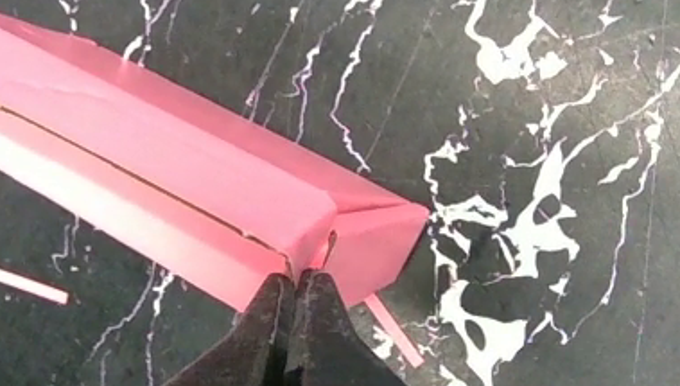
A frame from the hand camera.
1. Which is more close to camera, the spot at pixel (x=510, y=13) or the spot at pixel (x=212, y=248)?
the spot at pixel (x=212, y=248)
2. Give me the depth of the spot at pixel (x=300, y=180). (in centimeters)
16.7 centimetres
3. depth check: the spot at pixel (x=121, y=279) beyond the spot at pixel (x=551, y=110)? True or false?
true
